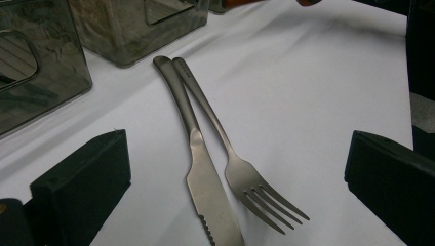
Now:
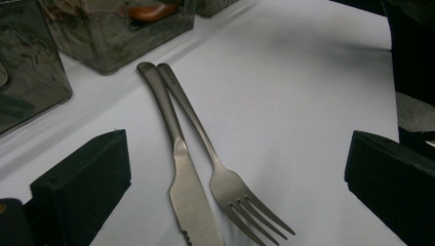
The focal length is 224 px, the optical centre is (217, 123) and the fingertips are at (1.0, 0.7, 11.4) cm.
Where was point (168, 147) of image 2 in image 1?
[184, 136]
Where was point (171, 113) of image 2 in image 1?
[186, 105]
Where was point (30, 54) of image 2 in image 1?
[54, 47]
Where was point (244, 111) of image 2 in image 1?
[257, 104]
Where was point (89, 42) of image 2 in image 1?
[109, 36]
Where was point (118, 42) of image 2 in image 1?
[135, 37]
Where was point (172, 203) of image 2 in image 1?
[189, 189]
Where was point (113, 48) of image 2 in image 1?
[130, 42]
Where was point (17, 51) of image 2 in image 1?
[43, 44]
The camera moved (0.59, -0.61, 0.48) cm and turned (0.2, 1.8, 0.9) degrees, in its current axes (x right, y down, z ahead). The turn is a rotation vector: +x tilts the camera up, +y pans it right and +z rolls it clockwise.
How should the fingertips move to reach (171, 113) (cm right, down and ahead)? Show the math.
Match in image 1: (186, 105)
Lens distortion: small
Corrected for the turn = (186, 105) rotated by (-0.2, -1.8, -0.9) degrees = (179, 106)
Disparity in x = 179 - 171 = 8 px, too small to triangulate
Depth ≈ 18.2 cm
Right of the camera = (x - centre x) * depth / focal length = (171 - 217) * 18.2 / 224 = -3.7 cm
Down from the camera = (y - centre y) * depth / focal length = (113 - 123) * 18.2 / 224 = -0.8 cm
Offset = (right, down, depth) - fingertips = (-3.7, -0.8, 18.2) - (1.0, 0.7, 11.4) = (-4.7, -1.5, 6.8) cm
Would closing now pinch that exact spot? no
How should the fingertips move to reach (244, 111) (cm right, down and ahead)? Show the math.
Match in image 1: (257, 104)
Lens distortion: small
Corrected for the turn = (257, 104) rotated by (-0.2, -1.8, -0.9) degrees = (249, 104)
Disparity in y = 104 - 111 = -7 px, too small to triangulate
Depth ≈ 20.5 cm
Right of the camera = (x - centre x) * depth / focal length = (244 - 217) * 20.5 / 224 = 2.5 cm
Down from the camera = (y - centre y) * depth / focal length = (111 - 123) * 20.5 / 224 = -1.1 cm
Offset = (right, down, depth) - fingertips = (2.5, -1.1, 20.5) - (1.0, 0.7, 11.4) = (1.5, -1.8, 9.1) cm
Would closing now pinch that exact spot? no
